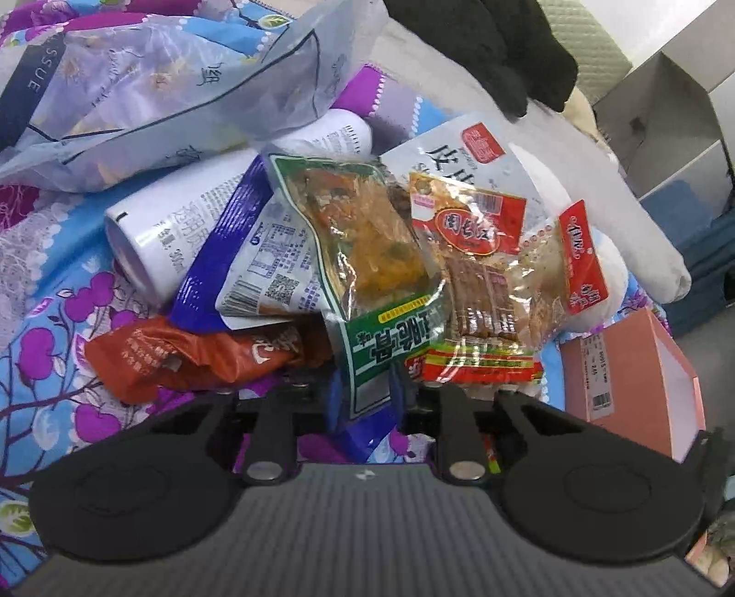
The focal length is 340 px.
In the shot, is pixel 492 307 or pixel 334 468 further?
pixel 492 307

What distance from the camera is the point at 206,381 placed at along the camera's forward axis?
0.470ft

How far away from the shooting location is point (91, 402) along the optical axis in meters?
0.12

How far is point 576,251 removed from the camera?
0.875 ft

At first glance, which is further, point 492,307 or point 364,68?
point 364,68

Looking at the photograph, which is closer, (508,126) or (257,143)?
(257,143)

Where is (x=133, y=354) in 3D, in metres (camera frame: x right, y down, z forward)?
(-0.100, 0.028, 0.121)

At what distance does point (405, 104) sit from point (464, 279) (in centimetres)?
19.0

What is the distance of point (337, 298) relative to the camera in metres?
0.14

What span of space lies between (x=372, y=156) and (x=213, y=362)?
0.613ft

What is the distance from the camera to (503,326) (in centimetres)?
20.8

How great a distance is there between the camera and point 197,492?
0.05 meters

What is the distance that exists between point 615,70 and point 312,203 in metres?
2.08

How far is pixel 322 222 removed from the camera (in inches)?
5.98

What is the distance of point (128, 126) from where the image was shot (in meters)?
0.14

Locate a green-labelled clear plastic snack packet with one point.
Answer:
(368,271)

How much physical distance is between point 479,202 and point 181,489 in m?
0.24

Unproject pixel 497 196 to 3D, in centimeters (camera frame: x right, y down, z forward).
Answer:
(9.7, -6.9, 23.7)
